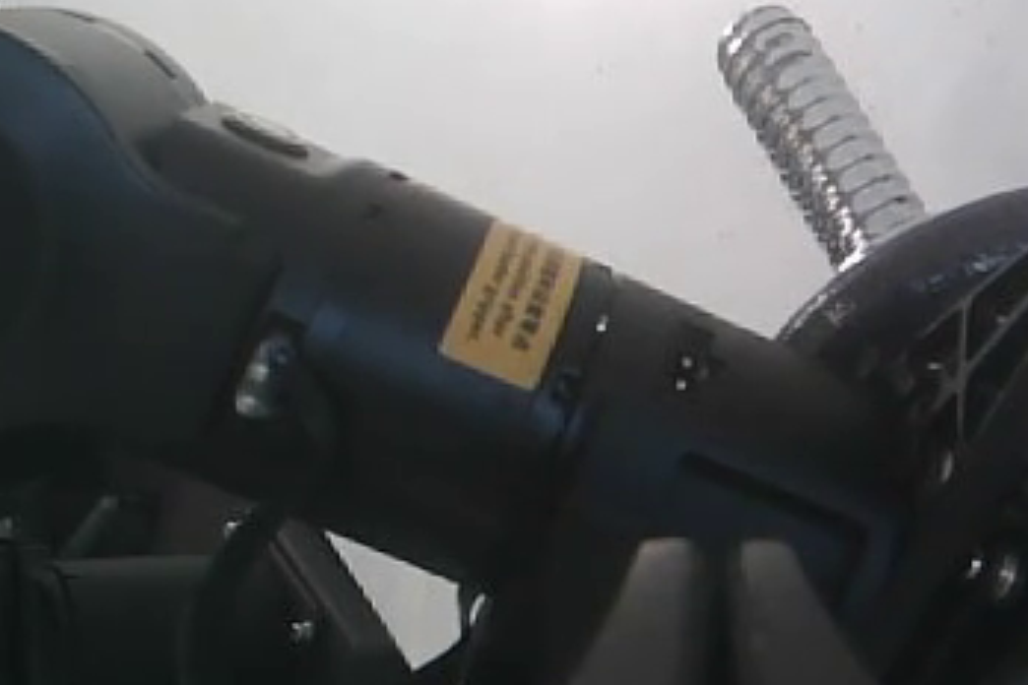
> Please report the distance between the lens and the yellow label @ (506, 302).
I'd say 21.3 centimetres.
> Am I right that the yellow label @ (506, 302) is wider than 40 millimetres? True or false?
False
